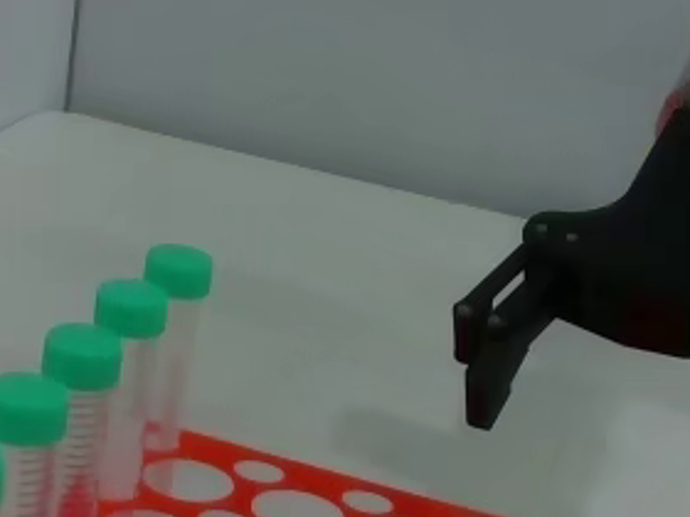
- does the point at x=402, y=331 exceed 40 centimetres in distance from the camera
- Yes.
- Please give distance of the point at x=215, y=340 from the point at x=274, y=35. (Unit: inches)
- 12 inches.
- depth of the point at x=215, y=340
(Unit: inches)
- 27 inches.
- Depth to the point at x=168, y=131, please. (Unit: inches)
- 38 inches.
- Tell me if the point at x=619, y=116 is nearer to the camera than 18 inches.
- No.
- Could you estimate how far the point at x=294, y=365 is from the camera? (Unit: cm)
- 68 centimetres.
